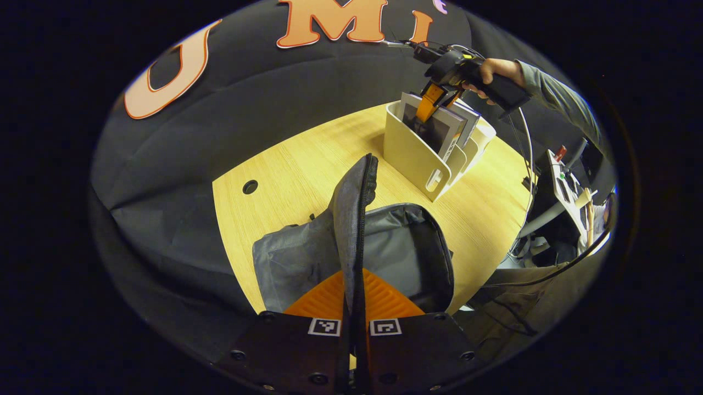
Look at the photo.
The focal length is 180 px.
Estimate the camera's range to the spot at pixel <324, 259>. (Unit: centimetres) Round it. The depth is 32 centimetres.
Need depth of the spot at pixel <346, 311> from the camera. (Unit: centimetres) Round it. 8 centimetres.
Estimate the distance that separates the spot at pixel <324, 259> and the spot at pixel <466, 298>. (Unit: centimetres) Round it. Best guess: 37 centimetres.
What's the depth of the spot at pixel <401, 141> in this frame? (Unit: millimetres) Estimated at 391 millimetres.
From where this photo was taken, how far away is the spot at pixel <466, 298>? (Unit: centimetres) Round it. The camera is 29 centimetres from the spot at pixel <466, 298>.
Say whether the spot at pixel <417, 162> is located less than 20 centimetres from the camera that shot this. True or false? false
